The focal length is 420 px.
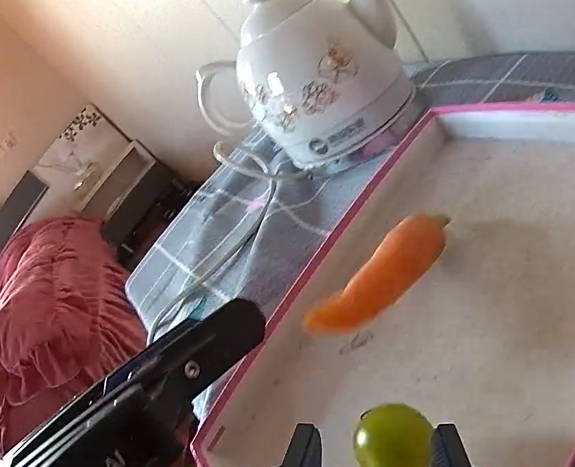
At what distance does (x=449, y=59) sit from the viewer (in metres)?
0.433

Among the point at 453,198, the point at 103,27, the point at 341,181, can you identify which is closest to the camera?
the point at 453,198

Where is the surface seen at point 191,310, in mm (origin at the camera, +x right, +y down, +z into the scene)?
(-94, 71, 399)

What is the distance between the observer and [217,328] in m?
0.140

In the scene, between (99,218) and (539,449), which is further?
(99,218)

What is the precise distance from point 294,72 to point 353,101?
0.185ft

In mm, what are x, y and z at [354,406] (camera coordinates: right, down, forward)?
(33, 89, 203)

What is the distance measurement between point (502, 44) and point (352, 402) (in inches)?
15.10

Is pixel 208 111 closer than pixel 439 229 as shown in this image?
No

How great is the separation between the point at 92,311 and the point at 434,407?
3.015ft

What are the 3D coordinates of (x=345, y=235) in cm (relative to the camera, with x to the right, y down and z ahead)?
(3.7, 0.1, 26.9)

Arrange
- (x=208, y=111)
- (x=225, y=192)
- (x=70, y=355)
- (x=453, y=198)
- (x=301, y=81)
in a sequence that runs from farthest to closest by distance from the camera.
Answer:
(x=70, y=355)
(x=225, y=192)
(x=208, y=111)
(x=301, y=81)
(x=453, y=198)

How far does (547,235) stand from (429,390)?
0.106 meters

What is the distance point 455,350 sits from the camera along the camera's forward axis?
0.610 ft

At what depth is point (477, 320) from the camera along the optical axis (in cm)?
18.9

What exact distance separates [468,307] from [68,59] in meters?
2.280

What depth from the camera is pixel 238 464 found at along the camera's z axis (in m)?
0.225

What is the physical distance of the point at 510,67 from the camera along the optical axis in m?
0.340

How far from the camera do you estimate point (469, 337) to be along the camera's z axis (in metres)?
0.186

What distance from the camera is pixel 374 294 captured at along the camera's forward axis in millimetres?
197

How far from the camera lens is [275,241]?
1.116 feet

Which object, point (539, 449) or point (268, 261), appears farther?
point (268, 261)

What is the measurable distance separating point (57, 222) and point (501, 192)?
225.2cm
